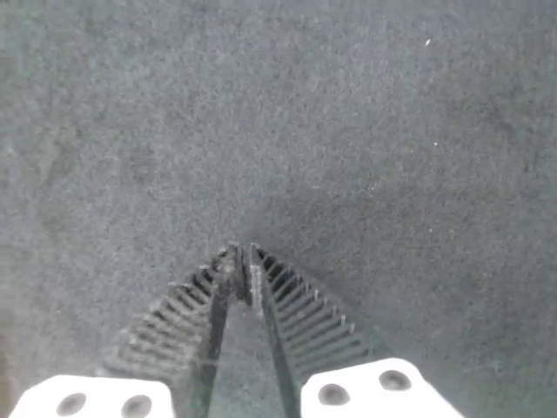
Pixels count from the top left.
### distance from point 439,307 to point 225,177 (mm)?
84 millimeters

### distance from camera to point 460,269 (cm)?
13.3 centimeters

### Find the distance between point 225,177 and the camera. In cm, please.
12.7 centimeters

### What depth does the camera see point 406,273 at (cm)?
13.2 centimeters

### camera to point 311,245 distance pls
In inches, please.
5.1 inches

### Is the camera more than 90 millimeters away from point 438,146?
yep

